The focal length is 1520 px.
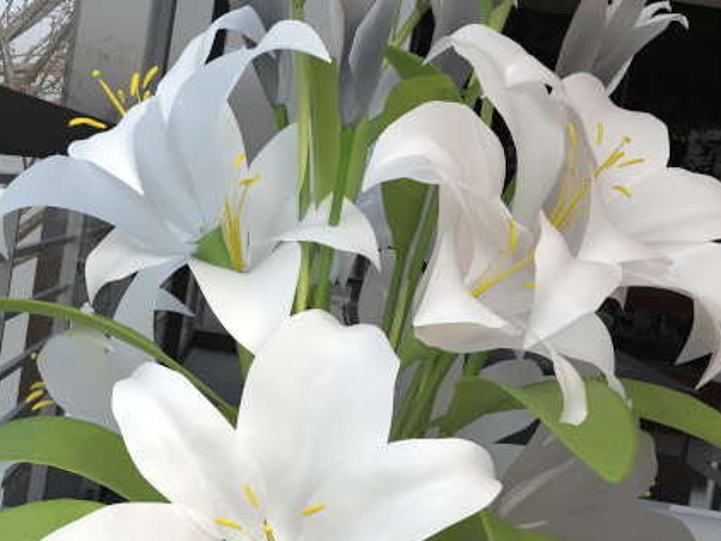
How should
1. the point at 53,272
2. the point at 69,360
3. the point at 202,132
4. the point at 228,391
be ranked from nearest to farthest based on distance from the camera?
the point at 202,132 < the point at 69,360 < the point at 228,391 < the point at 53,272

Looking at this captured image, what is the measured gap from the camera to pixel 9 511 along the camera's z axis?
2.36 feet

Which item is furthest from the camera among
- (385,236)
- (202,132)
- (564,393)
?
(385,236)

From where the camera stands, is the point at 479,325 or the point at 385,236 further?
the point at 385,236

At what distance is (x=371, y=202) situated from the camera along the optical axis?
3.22 ft

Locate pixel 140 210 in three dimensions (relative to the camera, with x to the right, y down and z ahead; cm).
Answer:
(-11, -3, 73)

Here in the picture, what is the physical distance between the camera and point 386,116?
2.67ft

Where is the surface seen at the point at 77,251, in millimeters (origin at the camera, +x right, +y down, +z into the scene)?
(-894, -59, 4736)

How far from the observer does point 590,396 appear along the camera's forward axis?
726mm

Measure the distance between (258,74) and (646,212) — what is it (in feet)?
0.77

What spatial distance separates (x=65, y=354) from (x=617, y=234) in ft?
1.01

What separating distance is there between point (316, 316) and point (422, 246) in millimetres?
144

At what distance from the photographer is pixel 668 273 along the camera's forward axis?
2.54 ft

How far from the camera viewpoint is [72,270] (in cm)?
470

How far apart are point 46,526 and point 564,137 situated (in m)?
0.33

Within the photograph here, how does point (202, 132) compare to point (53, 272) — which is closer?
point (202, 132)

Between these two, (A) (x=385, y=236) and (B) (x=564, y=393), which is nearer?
(B) (x=564, y=393)

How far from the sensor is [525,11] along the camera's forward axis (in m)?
4.13

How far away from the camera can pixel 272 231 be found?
2.66ft

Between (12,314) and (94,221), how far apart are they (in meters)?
1.29

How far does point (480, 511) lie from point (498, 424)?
23cm

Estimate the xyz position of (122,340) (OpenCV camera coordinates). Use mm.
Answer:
(-124, 37, 782)

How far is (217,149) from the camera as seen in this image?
760 millimetres
